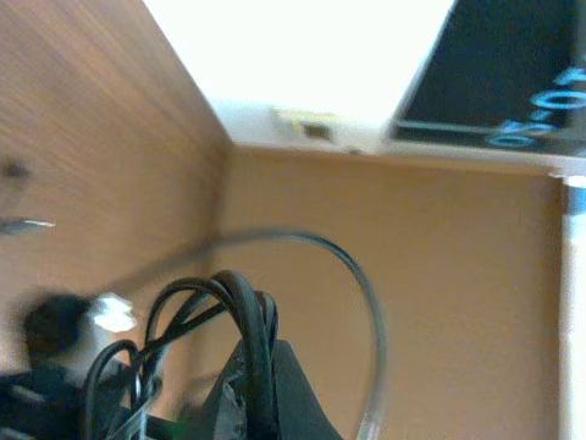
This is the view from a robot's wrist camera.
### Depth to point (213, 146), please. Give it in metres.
0.85

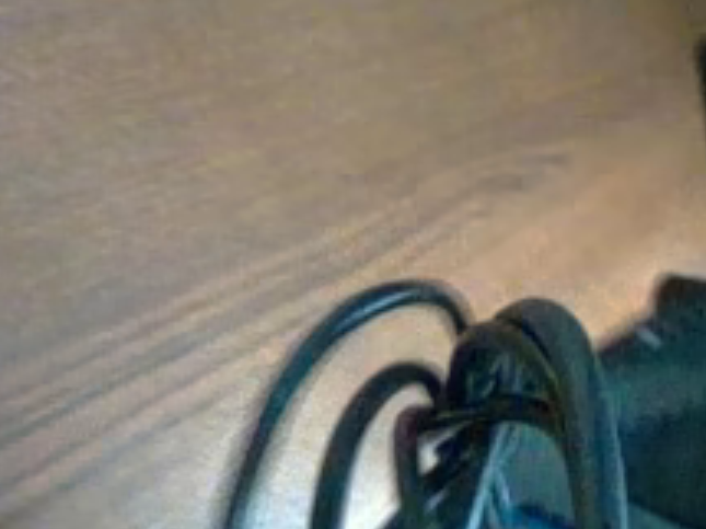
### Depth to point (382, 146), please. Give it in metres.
0.49

